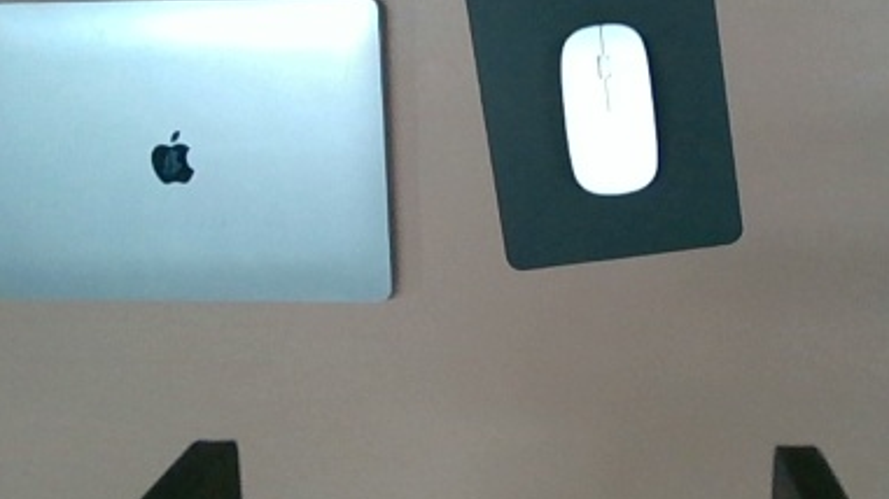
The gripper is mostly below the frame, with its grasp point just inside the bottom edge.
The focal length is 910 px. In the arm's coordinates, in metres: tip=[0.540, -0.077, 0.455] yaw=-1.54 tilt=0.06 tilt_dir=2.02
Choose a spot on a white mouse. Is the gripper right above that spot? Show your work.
White mouse: at (605, 59)
Where the gripper would land: (584, 168)
Gap right in the image ≈ 0.015 m
Gap up in the image ≈ 0.072 m
Image right, in the arm's axes = (cos(yaw), sin(yaw)) = (cos(-1.54), sin(-1.54)) = (0.031, -1.000)
Image up, in the arm's axes = (-sin(yaw), cos(yaw)) = (1.000, 0.031)
Move = gap right * image right + gap up * image up = 0.015 * (0.031, -1.000) + 0.072 * (1.000, 0.031) = (0.072, -0.013) m
Goal = tip + move = (0.540, -0.077) + (0.072, -0.013) = (0.612, -0.090) m
Distance to move = sqrt(0.072^2 + (-0.013)^2) = 0.073 m
Lined up (within 0.02 m)? 0.073 >= 0.02, so no
